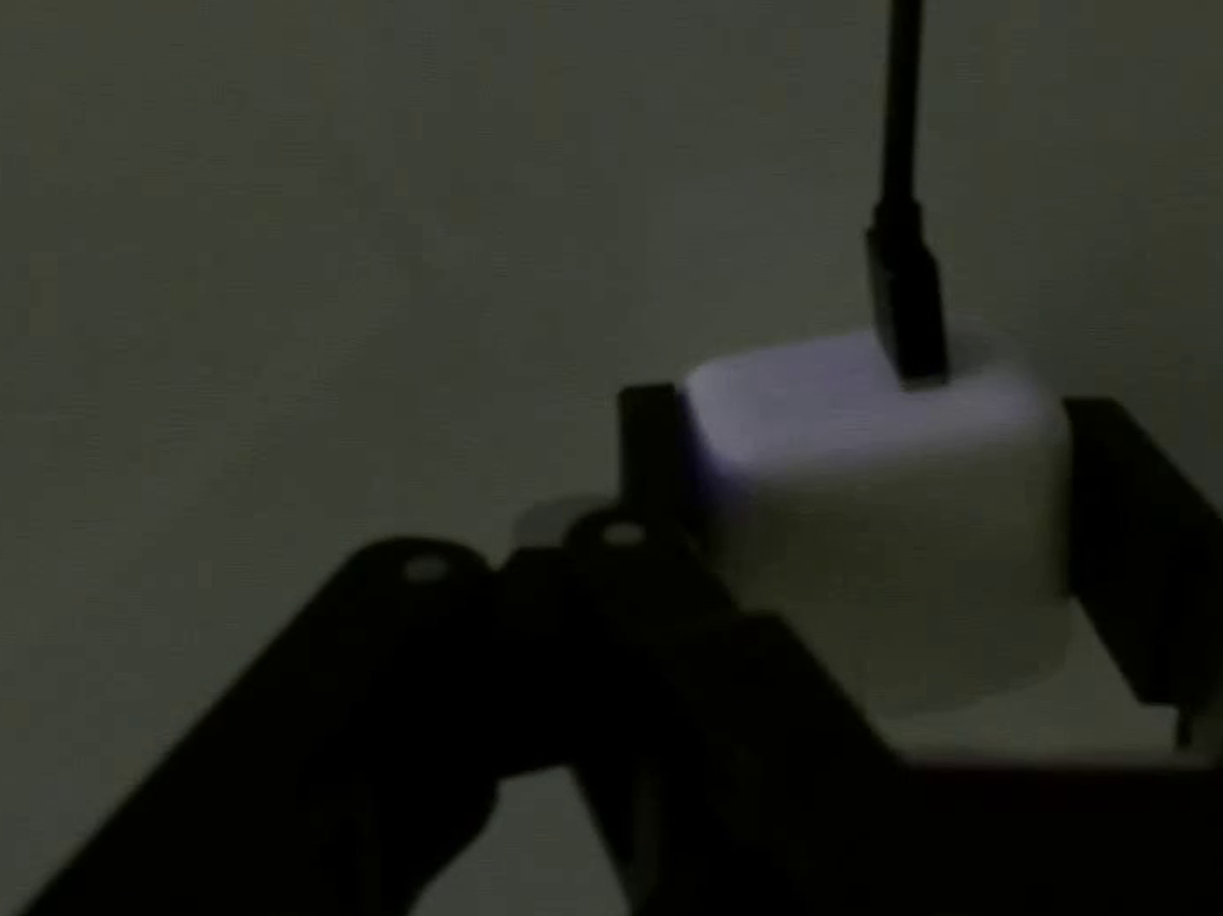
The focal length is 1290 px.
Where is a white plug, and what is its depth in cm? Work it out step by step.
Pixel: (883, 486)
Edge pixels: (863, 332), (924, 709)
Size in the image = √((924 − 863)² + (709 − 332)²) = 382 px
True size ≈ 4.7 cm
Distance from the camera = focal length × true size / size in the image = 1290 × 4.7 / 382 = 15.9 cm
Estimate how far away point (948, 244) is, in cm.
18.6
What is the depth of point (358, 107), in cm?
17.1
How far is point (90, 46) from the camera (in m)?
0.165
